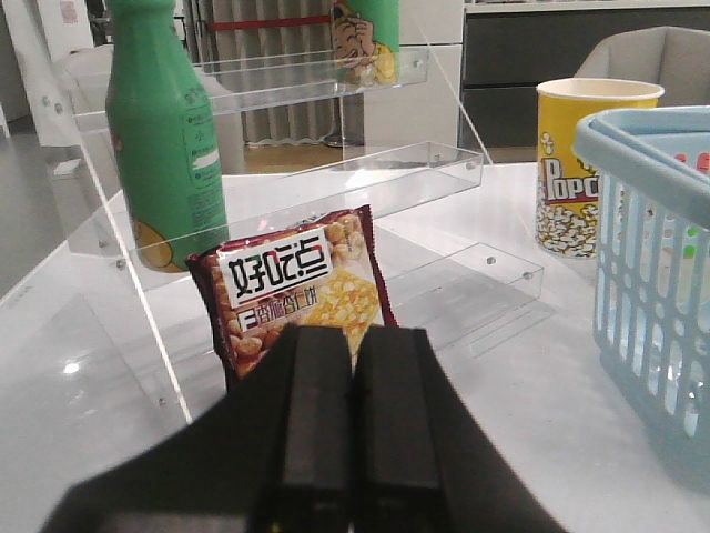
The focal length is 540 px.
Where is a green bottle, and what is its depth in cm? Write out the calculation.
Location: (159, 110)
Opposite edges: (112, 142), (213, 122)
Size in pixels = sqrt((213 - 112)**2 + (142 - 122)**2) = 103 px
Actual size ~ 6.4 cm
Depth = focal length * actual size / size in pixels = 540 * 6.4 / 103 = 33.6 cm
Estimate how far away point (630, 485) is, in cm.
32.7
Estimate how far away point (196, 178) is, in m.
0.359
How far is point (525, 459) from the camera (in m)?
0.348
